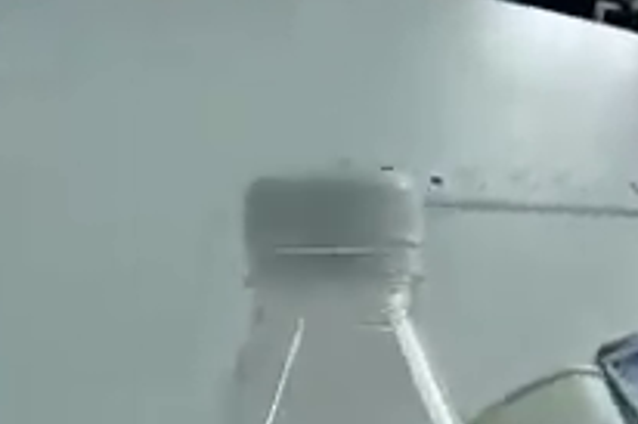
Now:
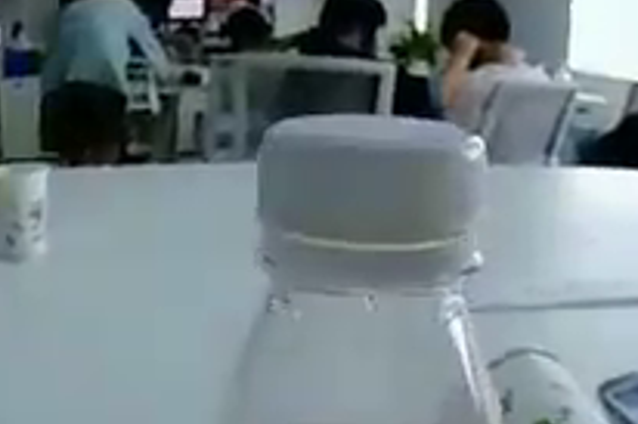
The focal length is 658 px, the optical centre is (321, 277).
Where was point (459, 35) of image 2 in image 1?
out of view
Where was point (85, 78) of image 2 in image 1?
out of view
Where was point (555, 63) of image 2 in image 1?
out of view
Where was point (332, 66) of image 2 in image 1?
out of view
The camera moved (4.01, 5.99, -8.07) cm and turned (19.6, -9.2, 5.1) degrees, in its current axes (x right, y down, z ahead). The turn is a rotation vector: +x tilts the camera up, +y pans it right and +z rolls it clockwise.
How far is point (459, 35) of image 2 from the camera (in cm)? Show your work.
In image 1: out of view, so can't triangulate
Depth ≈ 198.9 cm
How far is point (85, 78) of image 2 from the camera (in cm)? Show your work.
In image 1: out of view, so can't triangulate
Depth ≈ 233.9 cm
